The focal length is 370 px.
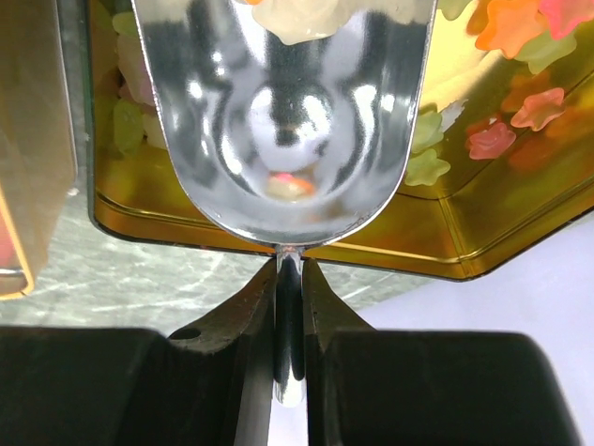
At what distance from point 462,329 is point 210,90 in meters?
0.317

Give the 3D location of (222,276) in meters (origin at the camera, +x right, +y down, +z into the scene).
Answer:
(-0.054, 0.039, 0.271)

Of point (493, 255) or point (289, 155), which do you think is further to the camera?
point (493, 255)

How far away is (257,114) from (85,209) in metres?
0.144

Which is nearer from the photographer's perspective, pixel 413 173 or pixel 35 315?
pixel 413 173

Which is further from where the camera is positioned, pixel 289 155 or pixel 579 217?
pixel 579 217

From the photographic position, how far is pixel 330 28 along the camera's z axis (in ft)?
0.279

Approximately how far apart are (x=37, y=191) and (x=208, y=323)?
0.081 metres

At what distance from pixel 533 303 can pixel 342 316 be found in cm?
27.8

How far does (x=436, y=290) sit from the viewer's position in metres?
0.347

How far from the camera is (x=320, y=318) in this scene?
0.086 meters

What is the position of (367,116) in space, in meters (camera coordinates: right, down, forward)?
(0.019, -0.028, 0.097)

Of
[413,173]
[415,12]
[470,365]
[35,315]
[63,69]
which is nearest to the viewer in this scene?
[470,365]

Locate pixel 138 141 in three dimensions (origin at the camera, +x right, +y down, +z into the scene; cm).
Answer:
(-6.0, -3.1, 13.9)

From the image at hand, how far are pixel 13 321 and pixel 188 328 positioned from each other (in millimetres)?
314

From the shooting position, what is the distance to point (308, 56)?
0.292 feet

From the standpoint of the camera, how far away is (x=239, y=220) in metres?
0.105

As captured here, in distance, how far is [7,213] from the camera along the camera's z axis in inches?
4.04

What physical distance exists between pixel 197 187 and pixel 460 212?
154 millimetres

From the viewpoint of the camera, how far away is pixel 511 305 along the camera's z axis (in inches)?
12.01

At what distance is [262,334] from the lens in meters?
0.090

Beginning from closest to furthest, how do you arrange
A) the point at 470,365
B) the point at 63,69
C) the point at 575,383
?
the point at 470,365, the point at 63,69, the point at 575,383

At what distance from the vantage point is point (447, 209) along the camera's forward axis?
20.4cm
